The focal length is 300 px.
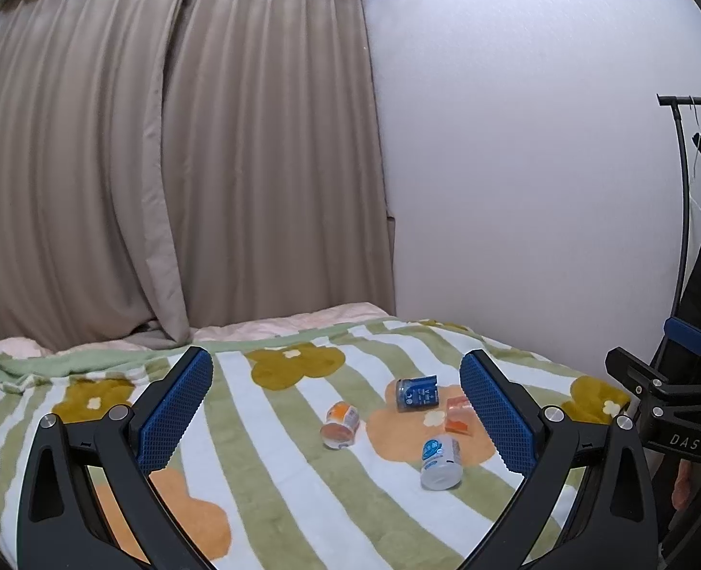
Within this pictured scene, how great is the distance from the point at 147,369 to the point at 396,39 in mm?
1378

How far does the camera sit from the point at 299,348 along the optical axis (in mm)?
683

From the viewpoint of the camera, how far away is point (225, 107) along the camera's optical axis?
84.0cm

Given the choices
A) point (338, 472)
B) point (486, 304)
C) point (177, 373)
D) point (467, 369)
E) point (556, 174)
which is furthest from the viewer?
point (486, 304)

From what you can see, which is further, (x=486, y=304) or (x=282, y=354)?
(x=486, y=304)

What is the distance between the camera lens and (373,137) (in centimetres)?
111.8

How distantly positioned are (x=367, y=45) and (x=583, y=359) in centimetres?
141.3

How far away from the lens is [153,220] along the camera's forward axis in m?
0.684

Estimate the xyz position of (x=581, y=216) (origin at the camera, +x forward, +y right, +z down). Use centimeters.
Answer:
(53.7, 56.3, -15.4)

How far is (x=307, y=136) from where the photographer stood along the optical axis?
0.993 meters

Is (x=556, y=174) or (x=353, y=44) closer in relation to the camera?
(x=556, y=174)

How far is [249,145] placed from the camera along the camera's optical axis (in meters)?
0.939

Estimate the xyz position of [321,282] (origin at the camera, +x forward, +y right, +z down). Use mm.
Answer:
(1214, -121, -12)

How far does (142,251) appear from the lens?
68.3 cm

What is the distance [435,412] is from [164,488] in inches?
17.38

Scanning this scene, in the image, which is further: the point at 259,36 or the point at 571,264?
the point at 259,36

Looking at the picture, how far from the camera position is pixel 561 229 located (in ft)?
1.966

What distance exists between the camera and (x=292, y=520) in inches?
10.81

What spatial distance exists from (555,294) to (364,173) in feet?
2.868

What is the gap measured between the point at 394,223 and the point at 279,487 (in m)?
1.100

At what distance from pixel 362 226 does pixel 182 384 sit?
123.1 cm

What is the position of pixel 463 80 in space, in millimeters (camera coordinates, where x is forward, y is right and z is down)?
(696, 357, -618)

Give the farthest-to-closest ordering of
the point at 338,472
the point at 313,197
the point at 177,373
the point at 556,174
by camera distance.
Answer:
the point at 313,197 → the point at 556,174 → the point at 338,472 → the point at 177,373
